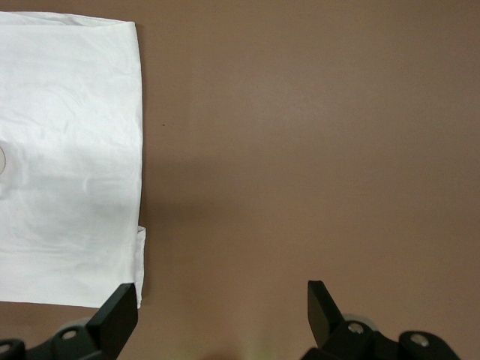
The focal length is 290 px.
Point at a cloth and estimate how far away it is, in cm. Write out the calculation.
Pixel: (72, 239)
Endpoints: (72, 15), (72, 304)
Apparent size = 304 - 15 = 289 px
Actual size ≈ 60.6 cm
Depth = focal length * actual size / apparent size = 290 * 60.6 / 289 = 60.8 cm
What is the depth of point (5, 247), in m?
0.620
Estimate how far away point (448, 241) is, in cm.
65.2
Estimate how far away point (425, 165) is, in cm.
62.2
